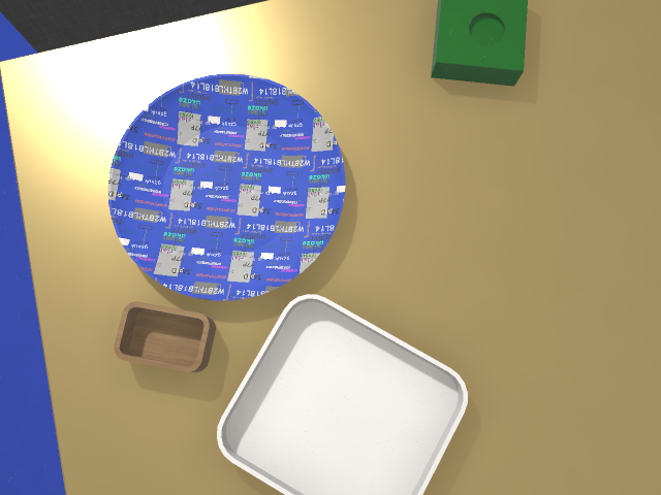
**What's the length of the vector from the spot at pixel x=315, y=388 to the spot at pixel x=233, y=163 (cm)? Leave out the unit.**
22.7

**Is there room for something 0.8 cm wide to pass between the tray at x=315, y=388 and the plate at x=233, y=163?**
yes

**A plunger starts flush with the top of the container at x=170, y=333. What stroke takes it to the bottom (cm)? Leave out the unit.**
2.6

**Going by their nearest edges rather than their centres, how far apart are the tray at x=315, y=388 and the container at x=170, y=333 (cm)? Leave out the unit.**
3.8

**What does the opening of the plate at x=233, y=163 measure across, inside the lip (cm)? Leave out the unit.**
21.4

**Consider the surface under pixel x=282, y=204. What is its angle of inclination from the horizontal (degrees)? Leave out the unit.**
0

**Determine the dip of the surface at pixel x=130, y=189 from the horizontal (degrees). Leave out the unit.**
25

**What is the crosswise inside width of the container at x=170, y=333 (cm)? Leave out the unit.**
4.2

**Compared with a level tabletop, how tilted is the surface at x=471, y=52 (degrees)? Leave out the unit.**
0

